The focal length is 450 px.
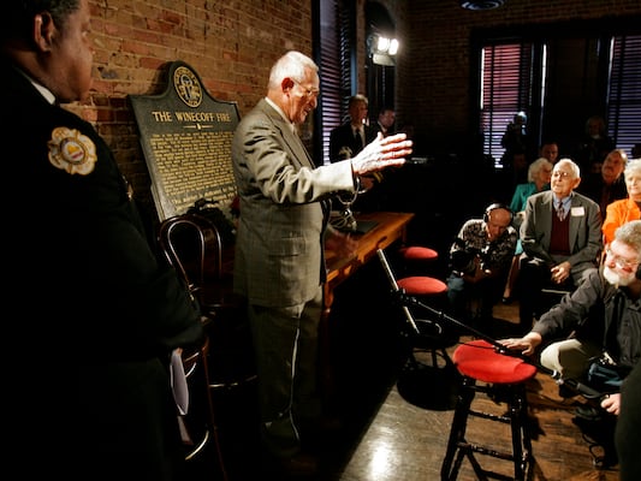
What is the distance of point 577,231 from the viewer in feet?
11.7

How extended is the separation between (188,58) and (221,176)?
0.81 metres

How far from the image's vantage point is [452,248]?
3718mm

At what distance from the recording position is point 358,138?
4.99 m

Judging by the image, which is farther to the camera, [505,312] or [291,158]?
[505,312]

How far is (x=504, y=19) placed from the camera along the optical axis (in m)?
7.63

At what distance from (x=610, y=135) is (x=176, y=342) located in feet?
28.4

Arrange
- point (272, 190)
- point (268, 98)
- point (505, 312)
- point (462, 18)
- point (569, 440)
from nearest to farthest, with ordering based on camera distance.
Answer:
point (272, 190)
point (268, 98)
point (569, 440)
point (505, 312)
point (462, 18)

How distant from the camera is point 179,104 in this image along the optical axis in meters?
2.86

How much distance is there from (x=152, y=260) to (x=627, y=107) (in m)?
8.68

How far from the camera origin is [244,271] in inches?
81.0

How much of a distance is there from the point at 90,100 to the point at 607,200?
14.5ft

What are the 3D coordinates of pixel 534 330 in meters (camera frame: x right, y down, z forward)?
(1.11, 0.46, 2.30)

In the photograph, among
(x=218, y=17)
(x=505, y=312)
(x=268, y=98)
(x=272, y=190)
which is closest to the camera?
(x=272, y=190)

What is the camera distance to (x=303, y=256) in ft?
6.55

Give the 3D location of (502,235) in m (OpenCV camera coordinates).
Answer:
(1.50, -0.05, 3.70)

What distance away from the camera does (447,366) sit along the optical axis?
3094 mm

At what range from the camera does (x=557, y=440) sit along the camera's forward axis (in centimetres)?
242

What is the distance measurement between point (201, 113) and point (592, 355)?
2788 mm

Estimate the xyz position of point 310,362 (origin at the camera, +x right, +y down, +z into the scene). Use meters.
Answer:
(-0.05, 0.62, 2.31)

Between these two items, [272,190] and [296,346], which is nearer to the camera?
[272,190]

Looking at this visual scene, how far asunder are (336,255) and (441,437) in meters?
1.17

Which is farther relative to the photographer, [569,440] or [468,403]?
[569,440]
